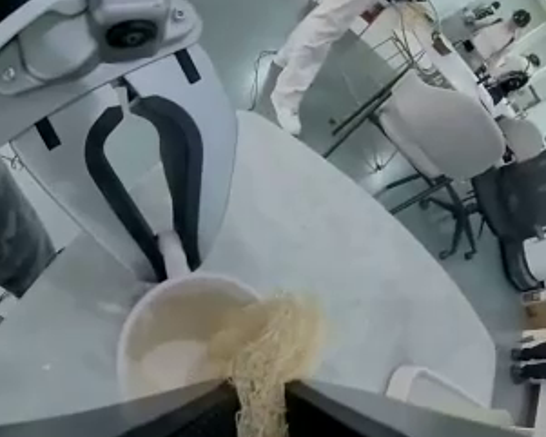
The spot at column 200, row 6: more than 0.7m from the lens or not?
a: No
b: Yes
b
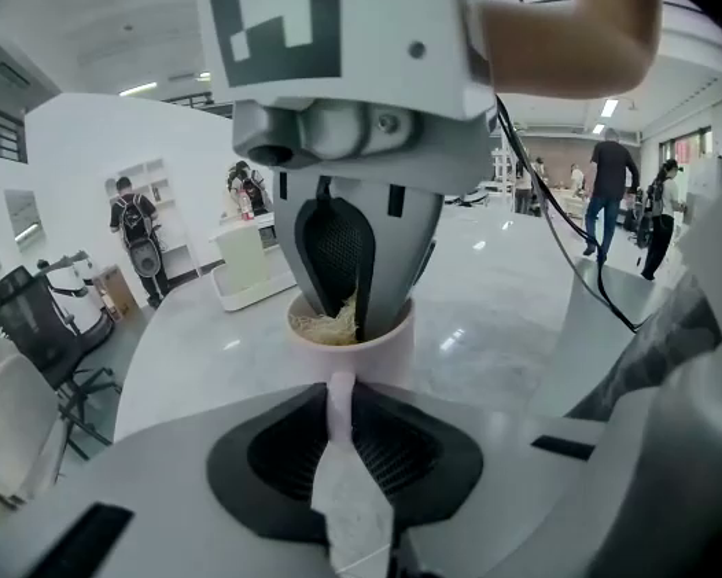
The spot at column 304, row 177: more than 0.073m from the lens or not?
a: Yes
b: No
a
